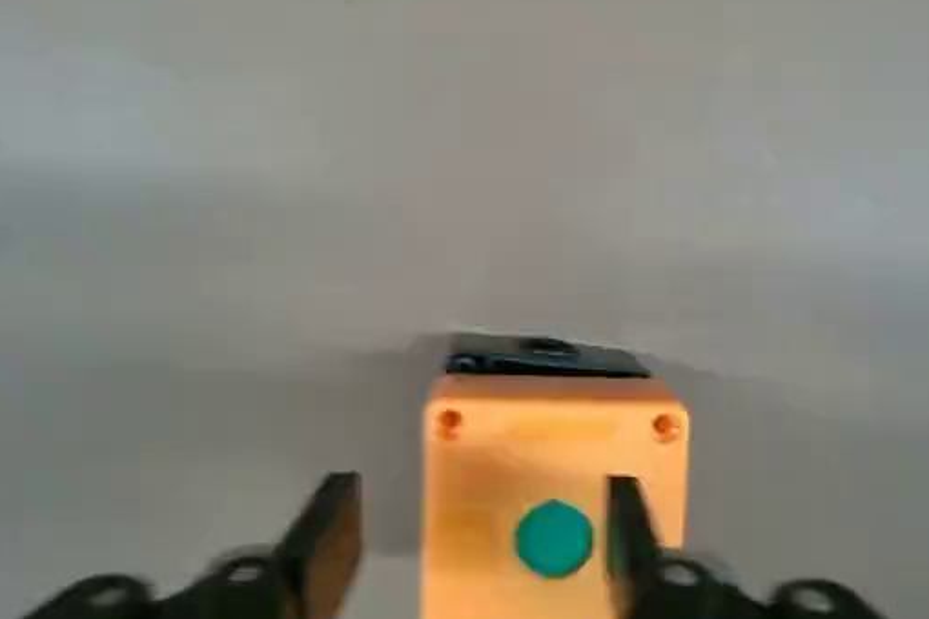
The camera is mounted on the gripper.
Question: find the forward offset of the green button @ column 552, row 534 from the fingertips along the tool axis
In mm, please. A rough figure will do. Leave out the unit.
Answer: 29

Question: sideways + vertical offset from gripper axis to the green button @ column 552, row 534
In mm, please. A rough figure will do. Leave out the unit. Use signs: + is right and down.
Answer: [16, 22]

